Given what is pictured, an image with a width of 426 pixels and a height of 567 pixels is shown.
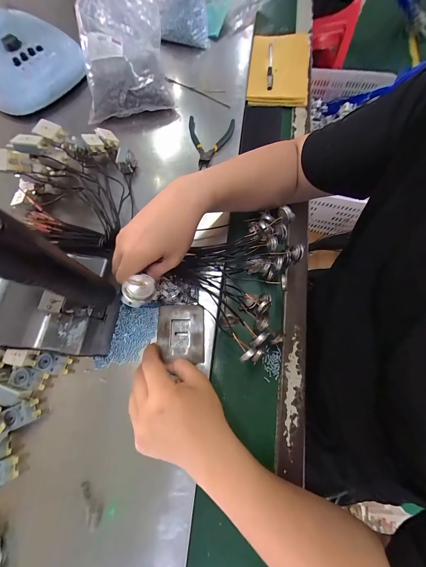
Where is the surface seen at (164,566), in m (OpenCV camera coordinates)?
(-0.056, 0.333, 0.272)

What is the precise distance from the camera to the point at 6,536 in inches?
11.48

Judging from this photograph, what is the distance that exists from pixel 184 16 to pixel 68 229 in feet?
1.869

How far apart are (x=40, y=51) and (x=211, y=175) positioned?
1.697ft

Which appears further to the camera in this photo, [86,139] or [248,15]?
[248,15]

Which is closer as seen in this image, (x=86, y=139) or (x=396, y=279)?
(x=396, y=279)

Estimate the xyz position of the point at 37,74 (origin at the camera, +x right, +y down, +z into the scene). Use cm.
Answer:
(-35.6, -42.4, 46.9)

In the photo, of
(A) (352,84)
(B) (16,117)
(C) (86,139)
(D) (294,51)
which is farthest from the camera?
(A) (352,84)

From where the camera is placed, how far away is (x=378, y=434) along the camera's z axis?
0.329 meters

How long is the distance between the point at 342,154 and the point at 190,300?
0.278m

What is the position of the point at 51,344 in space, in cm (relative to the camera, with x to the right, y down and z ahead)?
(-18.9, 7.2, 27.0)

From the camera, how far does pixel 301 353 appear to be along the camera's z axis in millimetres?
350

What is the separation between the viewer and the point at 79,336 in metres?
0.272

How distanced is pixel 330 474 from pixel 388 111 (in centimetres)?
50.9

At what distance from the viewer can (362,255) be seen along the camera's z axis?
0.303 m

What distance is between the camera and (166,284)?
35.8 cm

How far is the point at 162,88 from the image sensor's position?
1.472 feet

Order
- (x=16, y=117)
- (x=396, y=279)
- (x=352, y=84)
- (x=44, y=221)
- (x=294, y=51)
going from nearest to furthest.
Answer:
(x=396, y=279)
(x=44, y=221)
(x=16, y=117)
(x=294, y=51)
(x=352, y=84)

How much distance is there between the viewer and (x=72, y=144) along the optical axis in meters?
0.399

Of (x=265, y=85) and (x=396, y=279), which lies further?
(x=265, y=85)

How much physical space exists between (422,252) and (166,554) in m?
0.467

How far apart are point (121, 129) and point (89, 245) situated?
0.967 feet

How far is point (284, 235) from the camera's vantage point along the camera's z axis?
0.342m
